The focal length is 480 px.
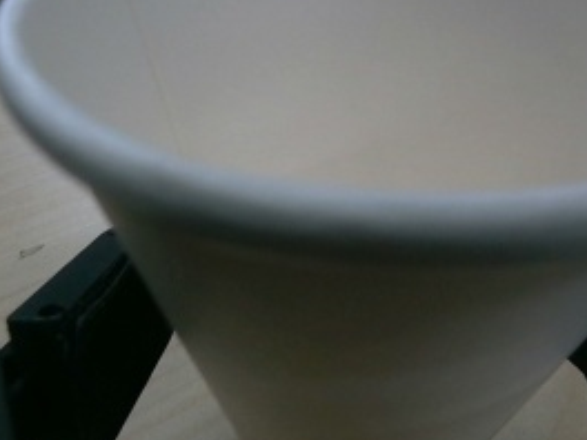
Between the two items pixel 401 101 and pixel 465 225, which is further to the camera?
pixel 401 101

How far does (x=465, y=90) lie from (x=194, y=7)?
0.182 feet

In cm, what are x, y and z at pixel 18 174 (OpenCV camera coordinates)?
(-12.1, -2.0, 21.7)

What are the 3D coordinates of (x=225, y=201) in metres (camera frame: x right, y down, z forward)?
(-0.004, -0.001, 0.032)

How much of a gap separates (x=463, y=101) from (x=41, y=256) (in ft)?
0.506

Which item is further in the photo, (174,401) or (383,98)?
(174,401)

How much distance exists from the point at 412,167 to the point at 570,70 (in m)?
0.039

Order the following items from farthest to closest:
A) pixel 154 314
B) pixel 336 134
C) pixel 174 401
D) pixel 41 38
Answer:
pixel 174 401
pixel 336 134
pixel 154 314
pixel 41 38

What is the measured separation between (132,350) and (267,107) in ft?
0.157

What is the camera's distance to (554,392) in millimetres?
129

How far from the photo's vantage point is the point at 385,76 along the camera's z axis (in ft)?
0.335

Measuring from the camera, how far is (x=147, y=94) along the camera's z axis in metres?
0.084

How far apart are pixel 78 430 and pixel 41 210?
5.95 inches

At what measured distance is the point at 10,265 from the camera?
0.176m

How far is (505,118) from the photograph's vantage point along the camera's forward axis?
0.095 m

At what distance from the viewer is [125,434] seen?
128 mm

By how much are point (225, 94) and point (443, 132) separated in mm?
50

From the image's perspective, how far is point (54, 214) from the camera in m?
0.196

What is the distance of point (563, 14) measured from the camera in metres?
0.079

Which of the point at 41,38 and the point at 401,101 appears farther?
the point at 401,101

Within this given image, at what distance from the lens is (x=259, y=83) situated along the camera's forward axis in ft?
0.290

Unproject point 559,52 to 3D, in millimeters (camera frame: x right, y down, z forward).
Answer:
(47, -30, 82)

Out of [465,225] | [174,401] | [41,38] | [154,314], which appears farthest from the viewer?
[174,401]
